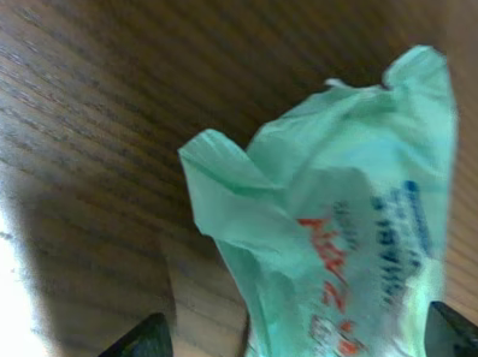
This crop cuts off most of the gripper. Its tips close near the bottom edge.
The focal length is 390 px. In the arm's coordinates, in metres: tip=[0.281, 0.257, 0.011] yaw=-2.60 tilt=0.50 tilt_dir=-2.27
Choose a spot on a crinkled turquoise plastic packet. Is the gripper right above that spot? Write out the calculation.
Crinkled turquoise plastic packet: at (320, 204)
Going straight down, the gripper lands at: (288, 345)
Offset right in the picture ≈ 0.005 m
Offset up in the picture ≈ 0.035 m
Picture right, in the arm's axes = (cos(yaw), sin(yaw)) = (cos(-2.60), sin(-2.60)) = (-0.857, -0.516)
Picture up, in the arm's axes = (-sin(yaw), cos(yaw)) = (0.516, -0.857)
Move = offset right · picture right + offset up · picture up = 0.005 · (-0.857, -0.516) + 0.035 · (0.516, -0.857) = (0.014, -0.033) m
New position = tip + move = (0.281, 0.257) + (0.014, -0.033) = (0.295, 0.224) m
Distance to move = √(0.014² + (-0.033)²) = 0.036 m
Lined up (within 0.02 m)? 0.036 ≥ 0.02, so no
